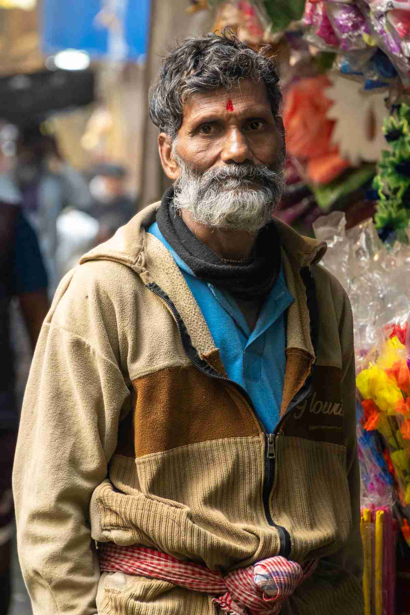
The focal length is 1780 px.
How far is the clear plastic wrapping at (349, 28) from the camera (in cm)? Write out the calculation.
Opposite edges: (339, 0), (359, 50)
Real size ≈ 16.8 cm
Size in the image = sqrt((359 - 339)^2 + (50 - 0)^2) = 54 px
Depth = focal length * real size / size in the image = 1780 * 16.8 / 54 = 553.8 cm
